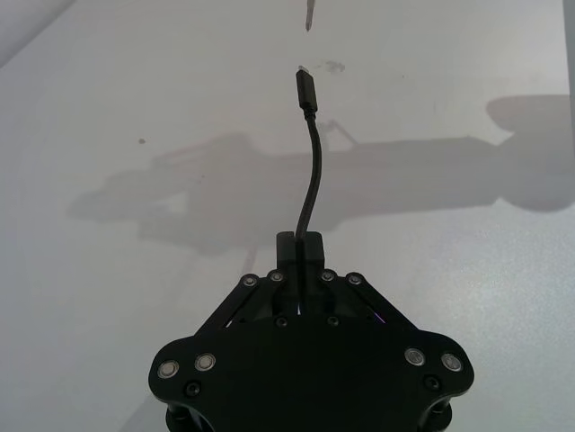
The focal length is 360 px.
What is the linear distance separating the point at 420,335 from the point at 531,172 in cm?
22.8

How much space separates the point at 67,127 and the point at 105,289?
0.170 metres

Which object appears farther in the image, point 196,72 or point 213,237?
point 196,72

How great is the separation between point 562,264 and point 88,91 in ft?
1.396

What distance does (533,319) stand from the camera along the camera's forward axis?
21.7cm

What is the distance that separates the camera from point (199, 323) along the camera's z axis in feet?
0.757

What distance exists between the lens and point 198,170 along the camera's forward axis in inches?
11.35

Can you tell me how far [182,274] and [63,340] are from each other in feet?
0.291

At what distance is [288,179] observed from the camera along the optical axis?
0.279 meters

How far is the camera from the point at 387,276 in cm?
23.7

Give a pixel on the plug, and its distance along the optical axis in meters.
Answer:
[305, 89], 0.213 meters

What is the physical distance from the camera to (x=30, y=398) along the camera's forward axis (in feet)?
0.707

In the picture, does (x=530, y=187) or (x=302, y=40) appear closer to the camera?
(x=530, y=187)

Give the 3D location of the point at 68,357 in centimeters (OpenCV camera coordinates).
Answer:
(-14.2, 9.1, 22.8)

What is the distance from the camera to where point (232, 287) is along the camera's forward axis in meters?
0.240

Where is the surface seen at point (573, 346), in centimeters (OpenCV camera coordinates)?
(17.1, 7.7, 20.9)

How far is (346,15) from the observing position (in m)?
0.377

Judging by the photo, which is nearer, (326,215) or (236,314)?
(236,314)

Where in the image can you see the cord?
(316, 171)
